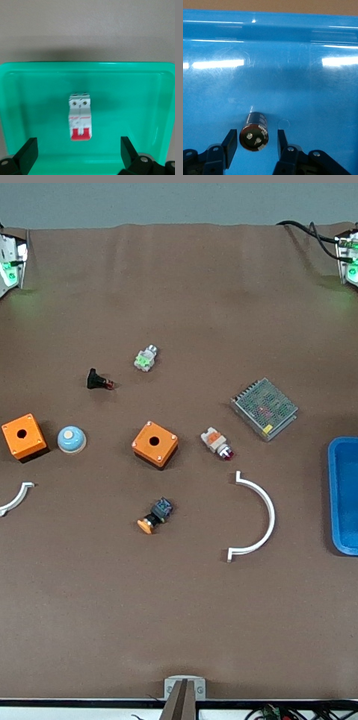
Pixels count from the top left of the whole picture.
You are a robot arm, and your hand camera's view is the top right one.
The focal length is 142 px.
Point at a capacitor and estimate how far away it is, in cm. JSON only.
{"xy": [254, 131], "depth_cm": 14.2}
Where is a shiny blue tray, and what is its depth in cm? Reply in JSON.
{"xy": [191, 91], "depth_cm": 18.4}
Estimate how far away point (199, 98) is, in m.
0.18
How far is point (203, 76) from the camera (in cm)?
18.2
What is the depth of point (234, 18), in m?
0.15
